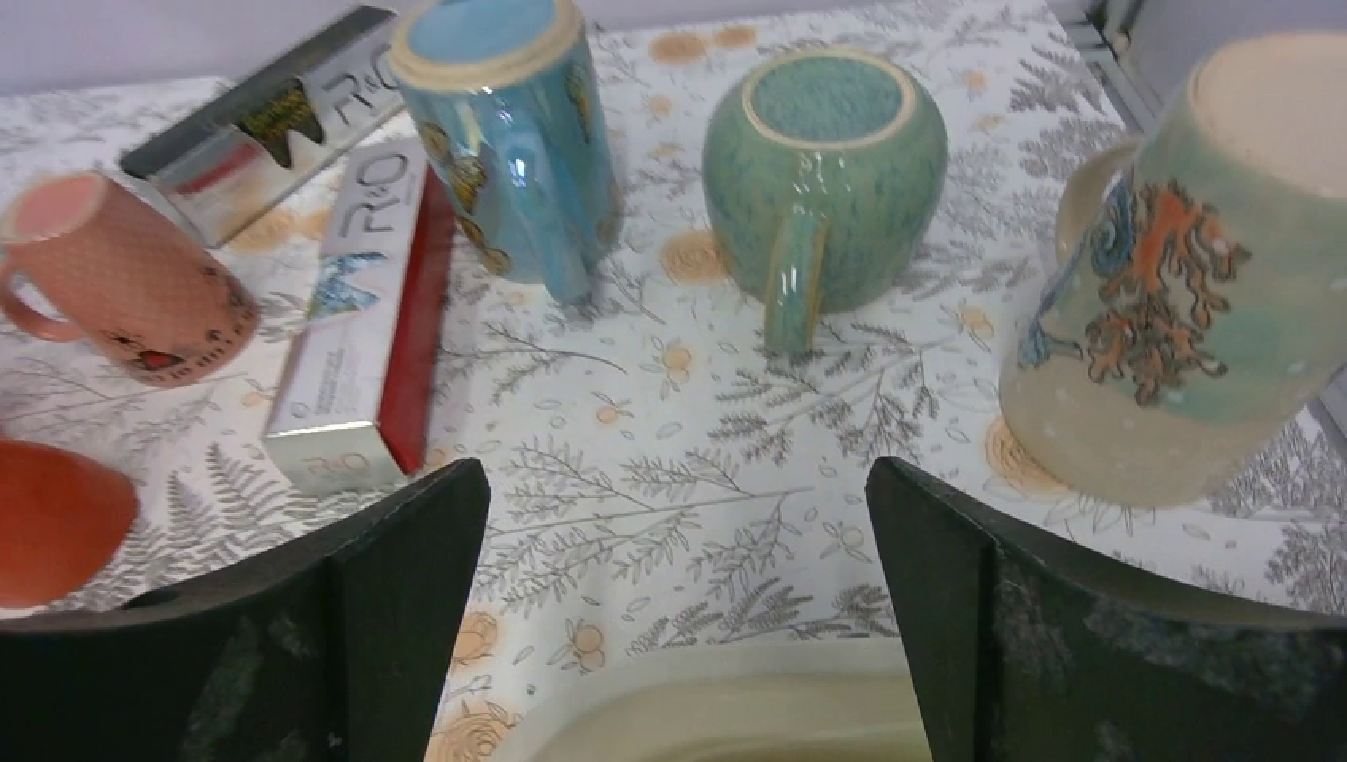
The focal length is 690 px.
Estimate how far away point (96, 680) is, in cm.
5.2
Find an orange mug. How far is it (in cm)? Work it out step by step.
Position in the image: (151, 300)
Edge pixels: (83, 337), (164, 219)
Size in the image = √((164 - 83)² + (337 - 219)²) = 143 px
True size ≈ 6.5 cm
Depth = focal length · true size / size in the image = 690 · 6.5 / 143 = 31.4 cm
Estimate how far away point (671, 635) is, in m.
0.25
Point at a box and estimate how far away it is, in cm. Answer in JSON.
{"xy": [343, 437], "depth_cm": 26.6}
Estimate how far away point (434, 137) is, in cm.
29.2
